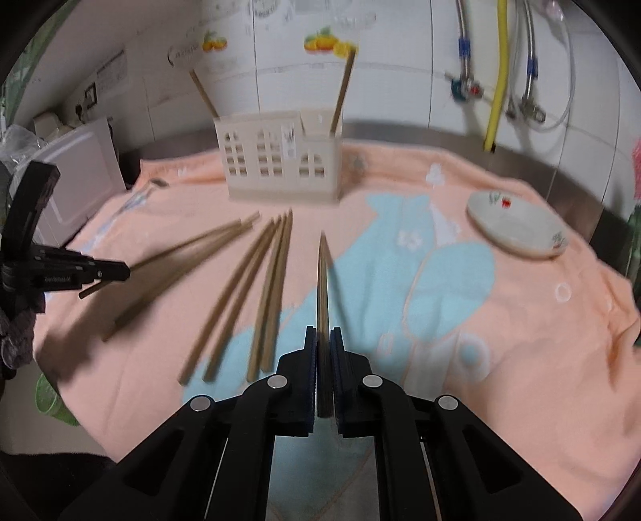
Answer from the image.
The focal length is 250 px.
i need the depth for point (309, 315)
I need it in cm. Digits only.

21.1

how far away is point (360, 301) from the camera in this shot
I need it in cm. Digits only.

21.8

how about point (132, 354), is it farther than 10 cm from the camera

Yes

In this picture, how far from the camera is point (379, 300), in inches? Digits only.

8.6

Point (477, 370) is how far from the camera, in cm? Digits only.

15.6

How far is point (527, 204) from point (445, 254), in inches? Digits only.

9.8

